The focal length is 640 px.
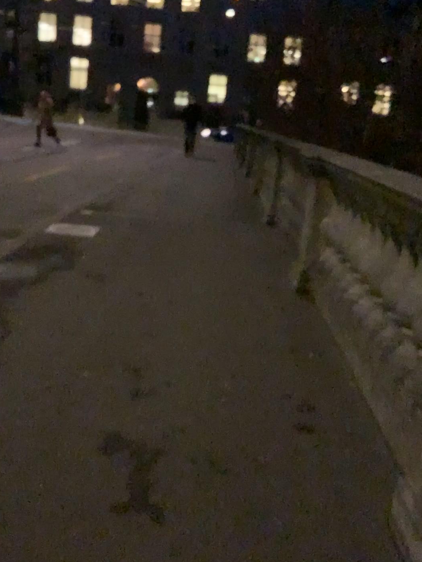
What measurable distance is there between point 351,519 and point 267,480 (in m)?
0.32

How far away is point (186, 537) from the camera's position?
2038 millimetres

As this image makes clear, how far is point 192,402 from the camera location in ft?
9.70

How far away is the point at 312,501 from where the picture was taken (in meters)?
2.29

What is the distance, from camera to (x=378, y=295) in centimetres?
327

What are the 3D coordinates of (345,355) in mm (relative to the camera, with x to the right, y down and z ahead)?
(726, 399, 3538)

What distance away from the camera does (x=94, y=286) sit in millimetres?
4643

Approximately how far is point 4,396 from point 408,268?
6.16 ft

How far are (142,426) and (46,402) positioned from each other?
0.46m

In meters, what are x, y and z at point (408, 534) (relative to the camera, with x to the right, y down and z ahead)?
(0.60, 0.77, 2.04)

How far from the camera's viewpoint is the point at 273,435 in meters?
2.72

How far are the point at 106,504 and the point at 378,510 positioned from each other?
36.4 inches

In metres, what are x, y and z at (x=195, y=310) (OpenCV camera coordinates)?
(-0.10, 0.19, 4.28)

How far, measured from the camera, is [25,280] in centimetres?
469

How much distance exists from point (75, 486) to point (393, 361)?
1.46 metres

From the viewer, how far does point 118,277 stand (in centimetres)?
490

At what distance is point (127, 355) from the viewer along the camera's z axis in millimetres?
3450
